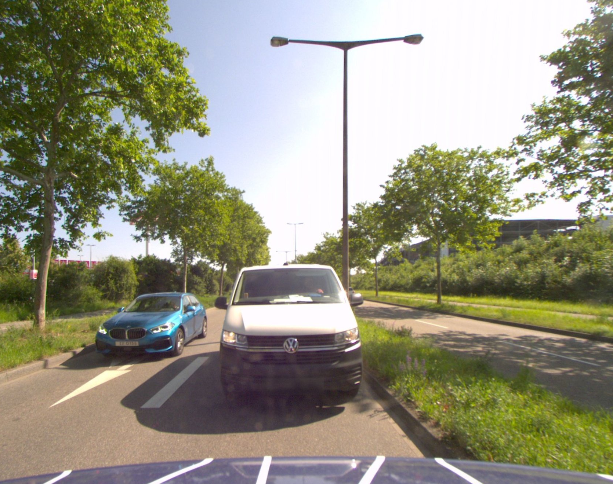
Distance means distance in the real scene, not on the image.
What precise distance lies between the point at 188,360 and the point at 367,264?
4672 cm

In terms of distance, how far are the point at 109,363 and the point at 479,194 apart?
23.9m

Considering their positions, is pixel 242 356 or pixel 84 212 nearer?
pixel 242 356

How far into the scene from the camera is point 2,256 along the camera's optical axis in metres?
24.0

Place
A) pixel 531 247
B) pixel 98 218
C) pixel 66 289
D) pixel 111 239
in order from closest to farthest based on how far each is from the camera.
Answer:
pixel 98 218
pixel 111 239
pixel 66 289
pixel 531 247

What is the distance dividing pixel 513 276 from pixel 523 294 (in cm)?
235

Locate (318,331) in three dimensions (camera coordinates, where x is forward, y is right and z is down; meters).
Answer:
(4.11, 0.13, 1.12)

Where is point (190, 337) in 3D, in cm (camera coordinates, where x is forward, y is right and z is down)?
(800, -301, 243)

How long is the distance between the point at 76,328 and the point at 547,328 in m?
17.0

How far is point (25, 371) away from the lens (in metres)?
5.54

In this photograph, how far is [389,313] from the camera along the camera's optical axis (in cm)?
2082

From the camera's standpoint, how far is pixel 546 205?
14.9 meters

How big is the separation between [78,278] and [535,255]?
4249 centimetres

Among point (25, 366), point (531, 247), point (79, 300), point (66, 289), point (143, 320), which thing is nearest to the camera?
point (25, 366)

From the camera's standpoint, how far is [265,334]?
387 cm

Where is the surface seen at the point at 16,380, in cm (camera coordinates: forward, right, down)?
(512, -520, 245)

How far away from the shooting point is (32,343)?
23.2 ft

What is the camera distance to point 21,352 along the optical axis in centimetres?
631

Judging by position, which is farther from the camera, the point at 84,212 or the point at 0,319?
the point at 0,319

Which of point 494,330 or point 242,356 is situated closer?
point 242,356

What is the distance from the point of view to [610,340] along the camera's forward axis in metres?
10.3

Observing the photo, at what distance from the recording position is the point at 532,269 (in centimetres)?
3508

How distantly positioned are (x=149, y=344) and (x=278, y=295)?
2.97 metres
